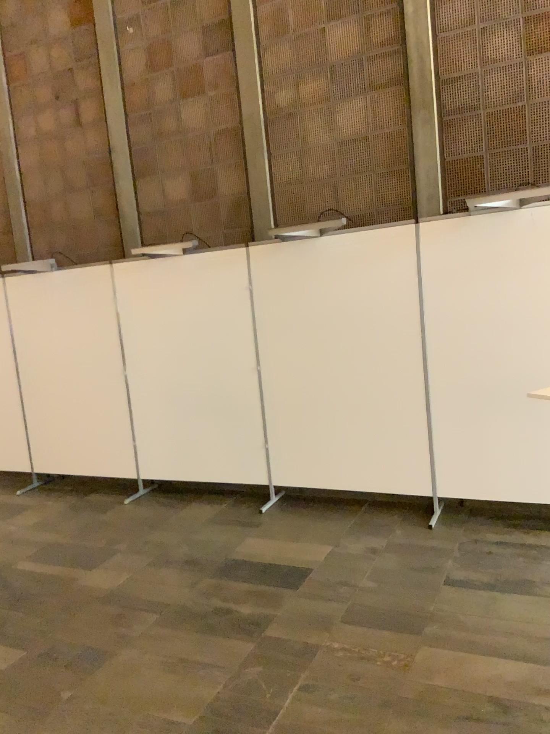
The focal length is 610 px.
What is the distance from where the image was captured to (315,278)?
4.23 metres

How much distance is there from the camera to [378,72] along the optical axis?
4.05 meters

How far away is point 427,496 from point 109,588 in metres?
2.14

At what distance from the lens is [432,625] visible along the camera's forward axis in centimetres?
283

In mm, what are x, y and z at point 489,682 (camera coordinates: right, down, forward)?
(853, 1275, 2416)

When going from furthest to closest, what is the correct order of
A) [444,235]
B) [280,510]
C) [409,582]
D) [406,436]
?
[280,510], [406,436], [444,235], [409,582]

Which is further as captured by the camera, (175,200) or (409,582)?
(175,200)

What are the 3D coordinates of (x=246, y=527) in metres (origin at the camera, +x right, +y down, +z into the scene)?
(-0.19, 1.15, 4.19)

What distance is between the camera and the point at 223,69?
4.52 metres

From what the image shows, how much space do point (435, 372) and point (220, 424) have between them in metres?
1.70

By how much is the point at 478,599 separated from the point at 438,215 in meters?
2.32

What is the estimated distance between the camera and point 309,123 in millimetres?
4305

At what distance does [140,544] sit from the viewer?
13.3 ft

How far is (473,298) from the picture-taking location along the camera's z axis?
3789 millimetres

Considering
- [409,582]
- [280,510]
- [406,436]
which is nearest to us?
[409,582]

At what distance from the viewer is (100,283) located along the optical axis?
500 centimetres

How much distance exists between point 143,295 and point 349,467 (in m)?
2.08

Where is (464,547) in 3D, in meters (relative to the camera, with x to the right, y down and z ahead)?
(1.11, 1.10, 3.57)

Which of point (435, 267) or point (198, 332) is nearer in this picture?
point (435, 267)

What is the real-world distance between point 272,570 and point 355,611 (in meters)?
0.65

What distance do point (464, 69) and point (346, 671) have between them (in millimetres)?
3480

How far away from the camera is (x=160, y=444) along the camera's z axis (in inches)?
197

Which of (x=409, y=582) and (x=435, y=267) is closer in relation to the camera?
(x=409, y=582)
